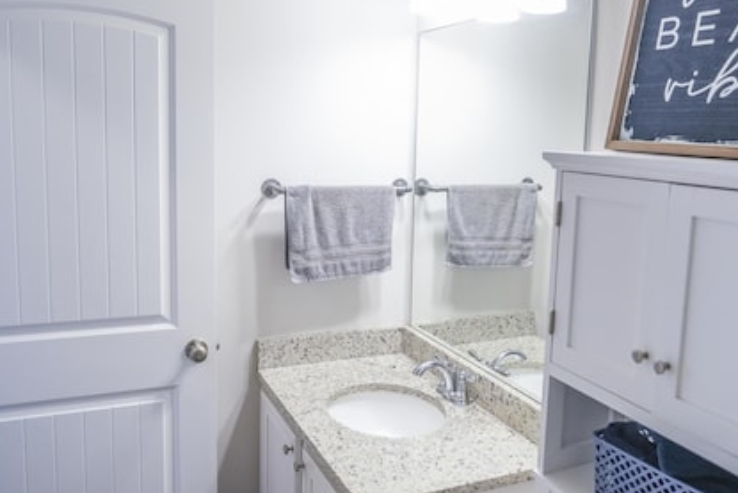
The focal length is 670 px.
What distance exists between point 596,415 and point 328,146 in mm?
1269

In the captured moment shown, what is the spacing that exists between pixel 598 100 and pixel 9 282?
1563 mm

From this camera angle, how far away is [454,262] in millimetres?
2138

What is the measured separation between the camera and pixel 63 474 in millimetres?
1968

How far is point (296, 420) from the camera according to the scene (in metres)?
1.86

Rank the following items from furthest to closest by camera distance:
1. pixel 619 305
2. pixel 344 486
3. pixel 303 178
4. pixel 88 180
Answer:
pixel 303 178 > pixel 88 180 > pixel 344 486 > pixel 619 305

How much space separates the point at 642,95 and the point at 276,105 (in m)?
1.25

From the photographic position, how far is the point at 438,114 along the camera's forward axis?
2.21 meters

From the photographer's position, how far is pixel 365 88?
2.26m

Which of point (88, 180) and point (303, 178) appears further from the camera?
point (303, 178)

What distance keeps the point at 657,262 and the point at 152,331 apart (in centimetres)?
145

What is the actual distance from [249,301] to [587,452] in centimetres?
125

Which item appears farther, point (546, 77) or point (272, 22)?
point (272, 22)

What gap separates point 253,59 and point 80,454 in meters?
1.26

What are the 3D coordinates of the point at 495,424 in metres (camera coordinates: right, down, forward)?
(0.34, 0.48, 1.83)

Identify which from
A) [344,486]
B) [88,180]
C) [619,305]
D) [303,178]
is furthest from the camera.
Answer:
[303,178]

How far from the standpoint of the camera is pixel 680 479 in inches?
41.0

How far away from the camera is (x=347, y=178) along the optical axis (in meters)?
2.28

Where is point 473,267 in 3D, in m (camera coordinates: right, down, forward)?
(0.33, 0.06, 2.08)

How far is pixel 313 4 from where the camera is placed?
216cm

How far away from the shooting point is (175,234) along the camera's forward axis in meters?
1.96

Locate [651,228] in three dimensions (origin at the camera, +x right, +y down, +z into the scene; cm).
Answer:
(44, -3, 102)

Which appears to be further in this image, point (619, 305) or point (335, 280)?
point (335, 280)
